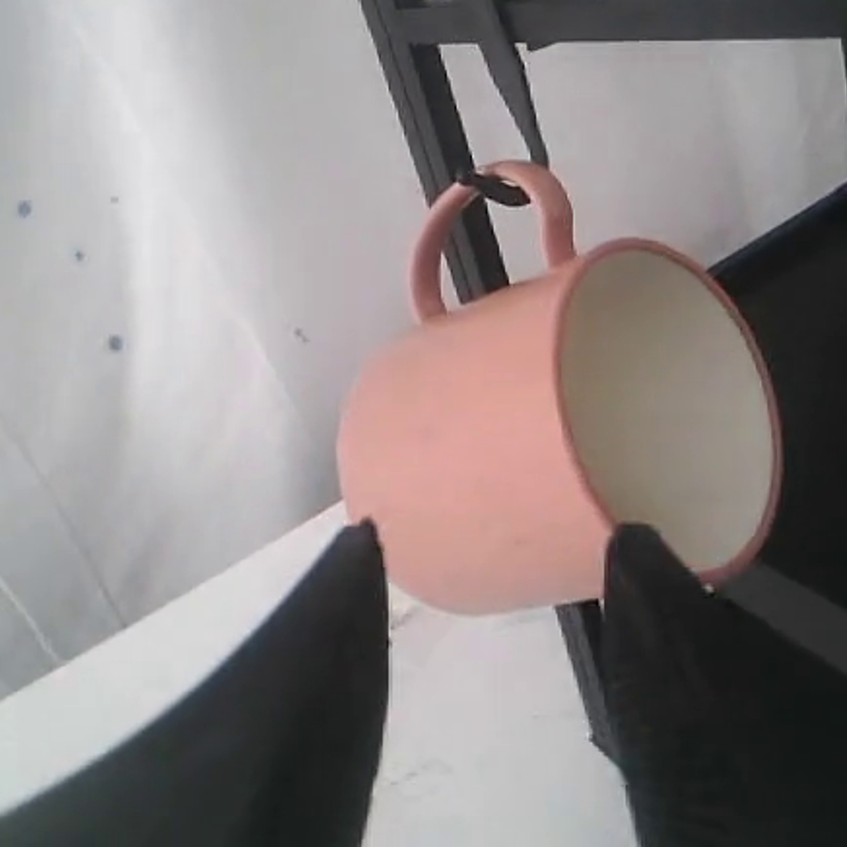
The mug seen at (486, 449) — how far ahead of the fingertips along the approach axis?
9.7 cm
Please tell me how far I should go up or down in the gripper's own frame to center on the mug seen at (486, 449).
down 3.0 cm
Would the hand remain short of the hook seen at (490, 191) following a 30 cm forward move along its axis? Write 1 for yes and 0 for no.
0
